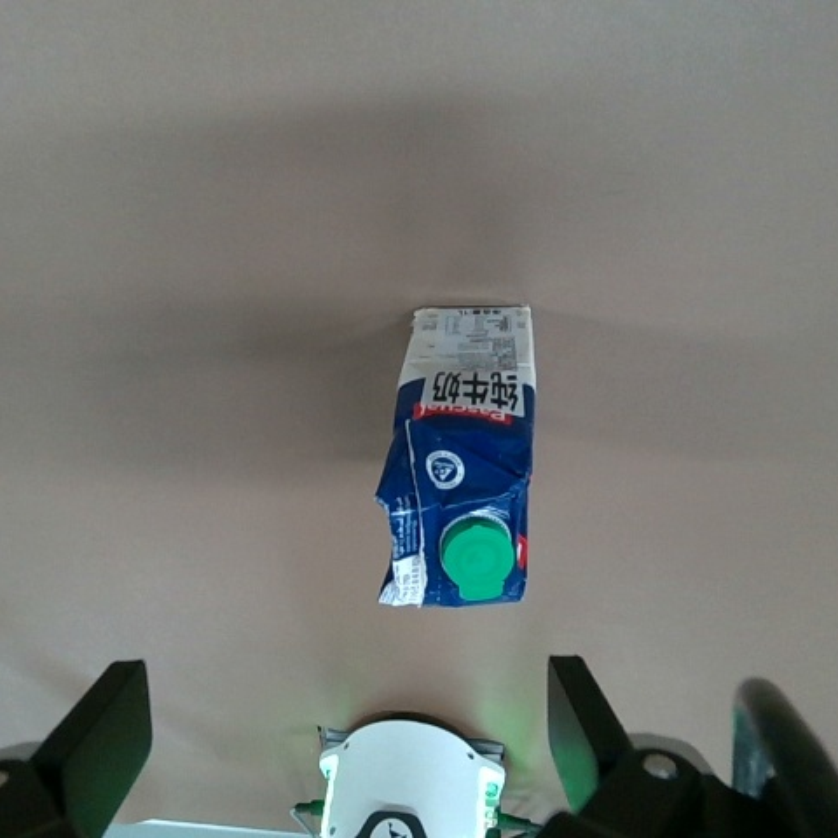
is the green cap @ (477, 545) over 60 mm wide no
